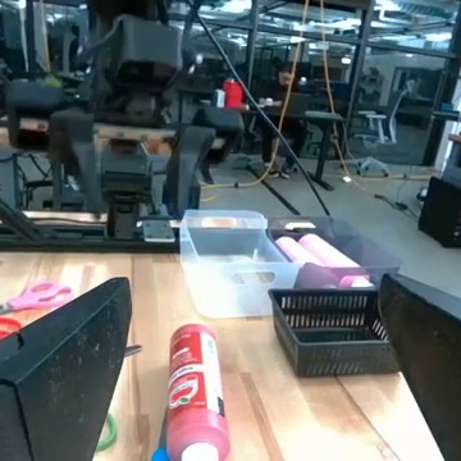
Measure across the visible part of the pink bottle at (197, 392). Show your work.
Physical size ~ 4.4 cm
Edge pixels: (169, 392), (222, 392)
Size in the image = 222 - 169 = 53 px
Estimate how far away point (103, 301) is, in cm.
9.1
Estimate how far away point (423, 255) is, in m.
3.234
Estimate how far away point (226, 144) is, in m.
0.377
